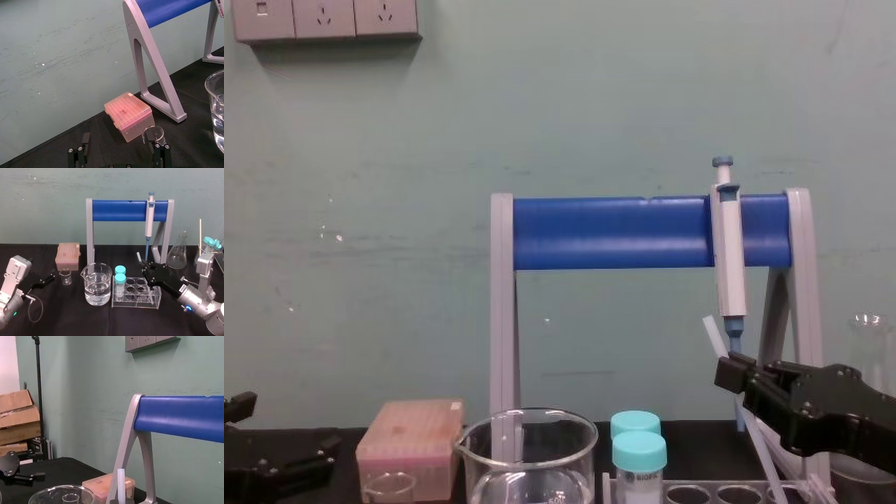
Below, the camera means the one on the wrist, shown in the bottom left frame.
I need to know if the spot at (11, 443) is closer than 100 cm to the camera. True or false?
false
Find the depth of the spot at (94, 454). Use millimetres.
Estimated at 1251 mm.
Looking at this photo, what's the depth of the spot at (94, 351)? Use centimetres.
The spot at (94, 351) sits about 118 cm away.
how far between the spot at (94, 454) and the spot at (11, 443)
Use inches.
approx 38 in
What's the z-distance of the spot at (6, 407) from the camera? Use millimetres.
Somewhere near 1714 mm.
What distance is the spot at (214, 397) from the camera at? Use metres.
About 0.29 m from the camera.
